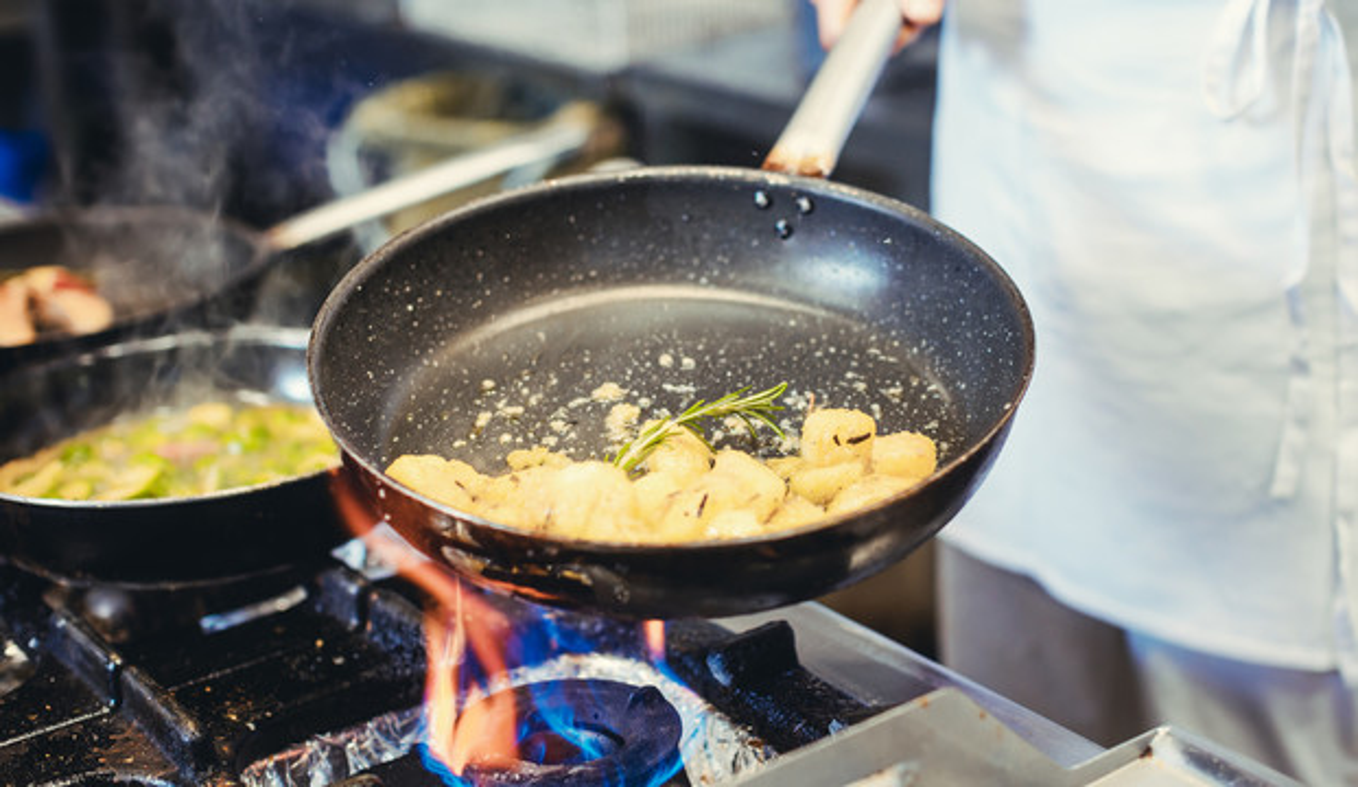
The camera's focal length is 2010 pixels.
Wider than 0.035 m? I mean the rosemary sprig at pixel [705, 412]. Reply YES or NO.
NO
Before I do anything, I need to know how wide the diced potato at pixel [591, 501] is. (Unit: meters)
0.028 m wide.
Estimate the actual length of the rosemary sprig at pixel [705, 412]. (Unit: meters)
I'd guess 0.073 m.
How distant is the diced potato at pixel [591, 501] from the rosemary sprig at pixel [705, 412] in meters?
They're about 0.085 m apart.
